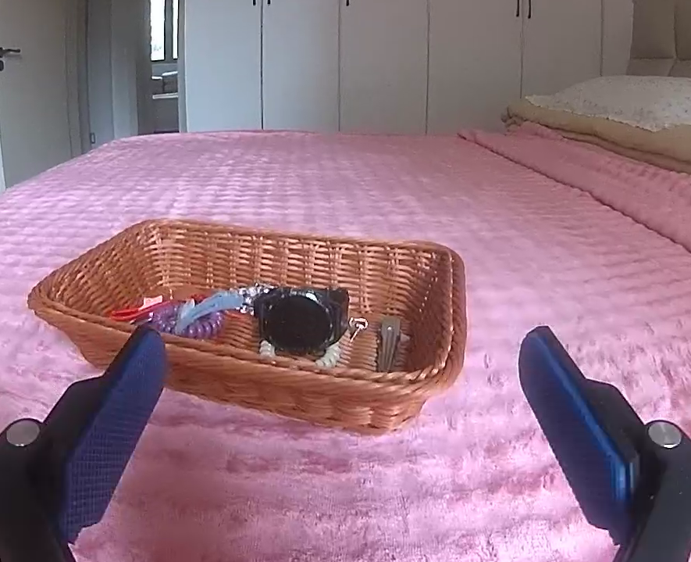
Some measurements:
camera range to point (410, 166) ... 37.6 inches
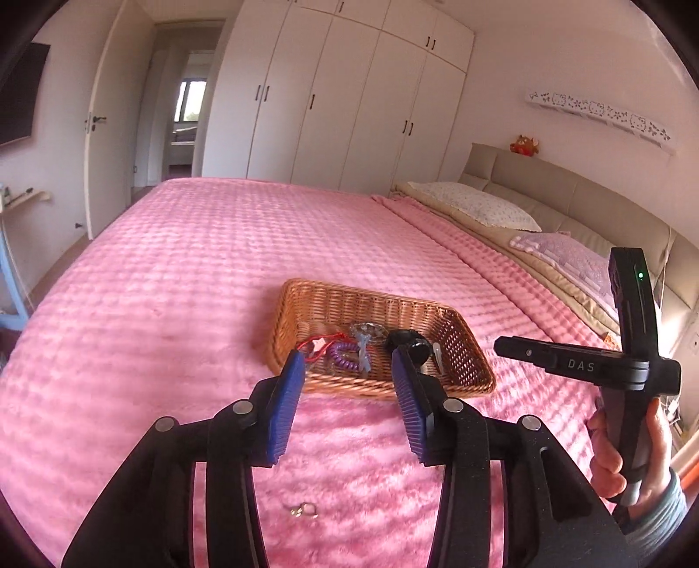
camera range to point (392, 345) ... 13.7 inches
